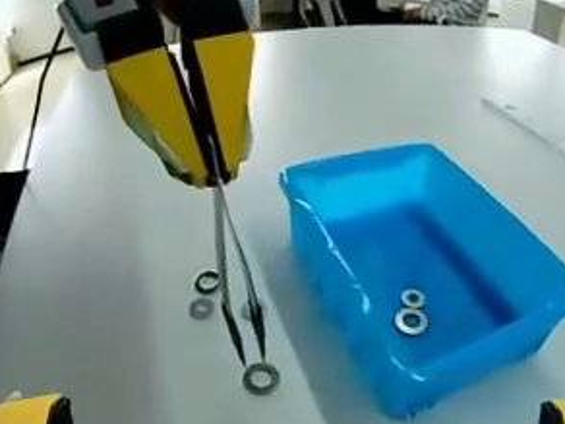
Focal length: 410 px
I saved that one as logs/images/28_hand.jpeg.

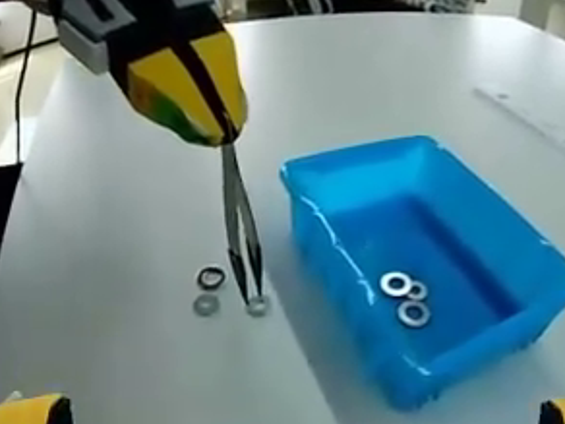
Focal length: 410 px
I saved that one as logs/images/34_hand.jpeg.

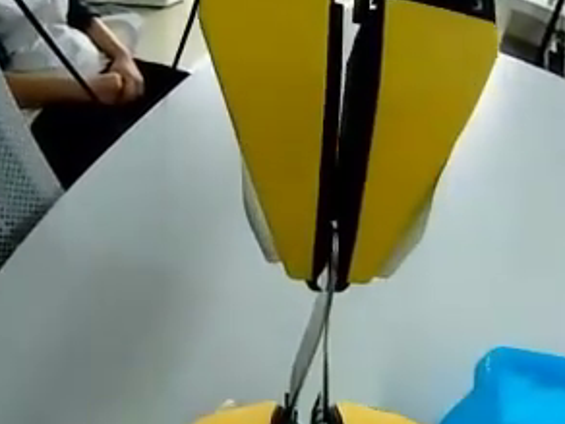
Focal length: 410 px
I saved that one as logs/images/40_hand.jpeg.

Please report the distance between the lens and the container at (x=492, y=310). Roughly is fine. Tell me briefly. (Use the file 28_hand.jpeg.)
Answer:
About 23 cm.
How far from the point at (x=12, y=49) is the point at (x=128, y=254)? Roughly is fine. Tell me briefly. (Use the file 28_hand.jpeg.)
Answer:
My estimate is 467 cm.
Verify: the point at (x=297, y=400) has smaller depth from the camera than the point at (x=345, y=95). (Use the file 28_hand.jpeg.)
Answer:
Yes
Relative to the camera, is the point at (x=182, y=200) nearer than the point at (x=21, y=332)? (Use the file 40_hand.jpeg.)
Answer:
No
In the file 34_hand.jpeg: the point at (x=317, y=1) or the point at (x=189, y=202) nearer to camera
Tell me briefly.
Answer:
Pretty sure it's the point at (x=189, y=202).
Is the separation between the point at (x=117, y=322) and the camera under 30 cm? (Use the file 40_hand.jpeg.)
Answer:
Yes
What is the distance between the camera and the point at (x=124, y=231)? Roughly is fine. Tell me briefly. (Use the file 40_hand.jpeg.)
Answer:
22 cm.
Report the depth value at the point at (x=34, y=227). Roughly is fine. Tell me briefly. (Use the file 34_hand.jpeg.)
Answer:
Depth: 30 cm.
